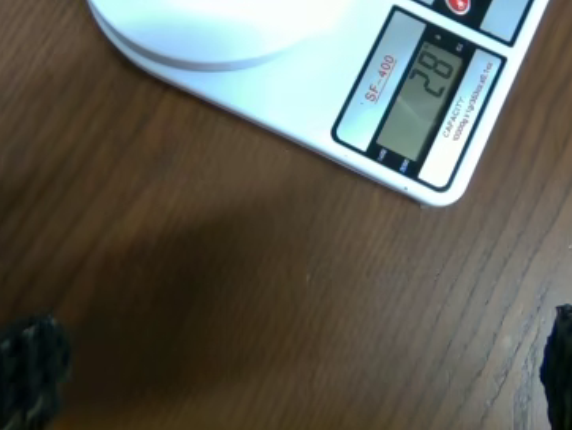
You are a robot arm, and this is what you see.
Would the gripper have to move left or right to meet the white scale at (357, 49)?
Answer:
Right, judging by the image.
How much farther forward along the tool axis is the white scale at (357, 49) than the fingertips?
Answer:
It's 154 mm.
